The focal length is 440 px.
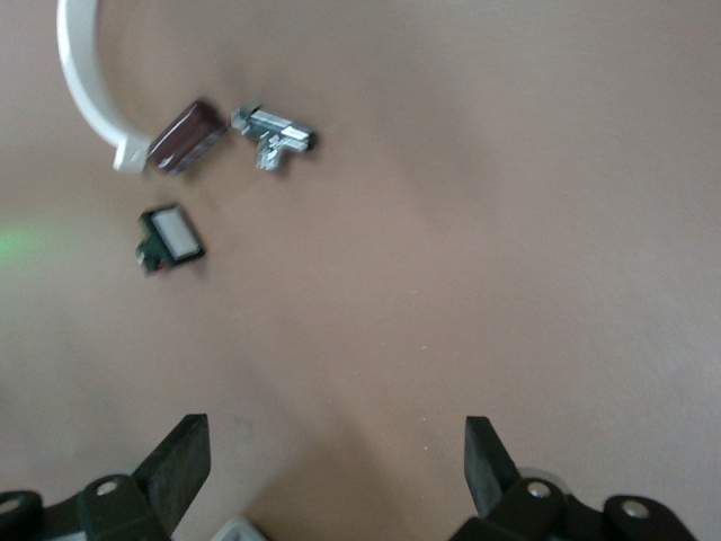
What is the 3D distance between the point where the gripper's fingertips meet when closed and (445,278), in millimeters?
162

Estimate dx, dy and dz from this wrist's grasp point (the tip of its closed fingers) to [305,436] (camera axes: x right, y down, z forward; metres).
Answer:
(-0.041, 0.080, 0.219)

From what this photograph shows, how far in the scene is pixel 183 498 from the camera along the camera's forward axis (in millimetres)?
130

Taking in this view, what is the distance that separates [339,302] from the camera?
0.34m

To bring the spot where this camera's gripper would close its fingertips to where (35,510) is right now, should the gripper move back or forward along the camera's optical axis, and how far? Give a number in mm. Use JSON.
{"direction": "back", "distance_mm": 67}

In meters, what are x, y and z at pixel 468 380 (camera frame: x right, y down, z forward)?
(0.075, 0.075, 0.313)

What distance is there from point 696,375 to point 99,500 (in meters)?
0.30

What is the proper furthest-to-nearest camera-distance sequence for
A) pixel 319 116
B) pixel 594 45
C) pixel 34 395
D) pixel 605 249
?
1. pixel 34 395
2. pixel 319 116
3. pixel 605 249
4. pixel 594 45

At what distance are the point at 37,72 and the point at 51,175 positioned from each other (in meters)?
0.09

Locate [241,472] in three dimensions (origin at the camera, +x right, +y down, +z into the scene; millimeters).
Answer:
(-120, 194, 427)

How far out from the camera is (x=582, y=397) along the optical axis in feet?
0.94

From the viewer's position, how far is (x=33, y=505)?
97 mm

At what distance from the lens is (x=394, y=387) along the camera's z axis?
337 millimetres

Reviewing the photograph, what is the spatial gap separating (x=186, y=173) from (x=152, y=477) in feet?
0.96

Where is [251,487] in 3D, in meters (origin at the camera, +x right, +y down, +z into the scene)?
(-0.110, 0.209, 0.427)

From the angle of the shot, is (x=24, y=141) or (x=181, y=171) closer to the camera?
(x=181, y=171)

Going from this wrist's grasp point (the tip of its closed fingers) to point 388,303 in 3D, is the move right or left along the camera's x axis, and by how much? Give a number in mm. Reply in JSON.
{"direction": "right", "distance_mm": 28}

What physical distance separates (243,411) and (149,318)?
12.9 cm

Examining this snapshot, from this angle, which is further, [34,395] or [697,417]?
[34,395]

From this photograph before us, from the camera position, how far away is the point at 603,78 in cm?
23.8

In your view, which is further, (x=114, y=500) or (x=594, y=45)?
(x=594, y=45)

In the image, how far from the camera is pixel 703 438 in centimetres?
26.5

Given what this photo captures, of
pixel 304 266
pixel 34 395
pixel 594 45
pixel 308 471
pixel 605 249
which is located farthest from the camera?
pixel 34 395

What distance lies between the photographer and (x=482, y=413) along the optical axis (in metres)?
0.32

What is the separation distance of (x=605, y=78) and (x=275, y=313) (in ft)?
0.91

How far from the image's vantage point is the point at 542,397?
296 mm

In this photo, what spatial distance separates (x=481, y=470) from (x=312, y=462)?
294mm
